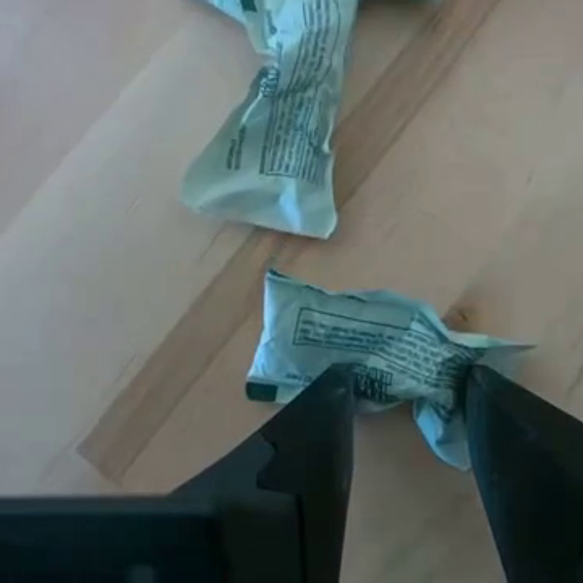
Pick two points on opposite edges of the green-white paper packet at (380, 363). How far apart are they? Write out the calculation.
Physical size ~ 2.4 cm
Opposite edges: (365, 411), (403, 297)
Apparent size = sqrt((403 - 365)**2 + (411 - 297)**2) = 120 px
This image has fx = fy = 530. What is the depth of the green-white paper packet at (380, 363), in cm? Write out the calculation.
Depth = focal length * physical size / apparent size = 530 * 2.4 / 120 = 10.6 cm
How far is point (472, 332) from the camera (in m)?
0.110
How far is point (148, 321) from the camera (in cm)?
11.1
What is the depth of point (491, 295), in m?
0.111
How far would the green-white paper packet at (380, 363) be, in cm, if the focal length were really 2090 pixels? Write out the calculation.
Depth = focal length * physical size / apparent size = 2090 * 2.4 / 120 = 41.8 cm
